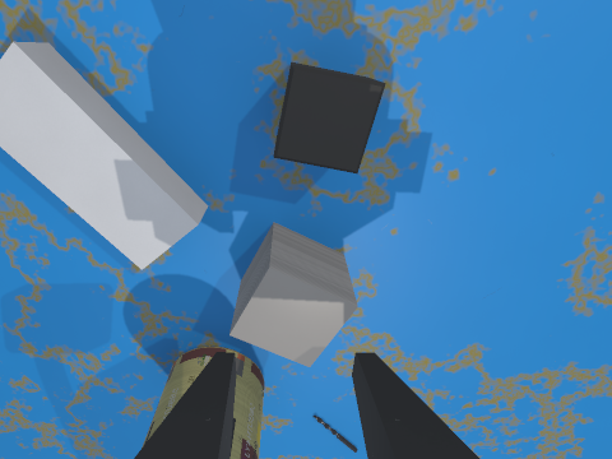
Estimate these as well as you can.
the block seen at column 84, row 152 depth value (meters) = 0.142
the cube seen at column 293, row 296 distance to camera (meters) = 0.156
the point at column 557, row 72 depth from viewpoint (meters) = 0.161
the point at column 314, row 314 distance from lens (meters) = 0.161
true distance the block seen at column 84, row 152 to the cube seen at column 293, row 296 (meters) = 0.113
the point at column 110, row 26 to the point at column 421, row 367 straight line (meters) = 0.262
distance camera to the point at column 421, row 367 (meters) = 0.242
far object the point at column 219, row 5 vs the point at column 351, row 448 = point at column 351, row 448
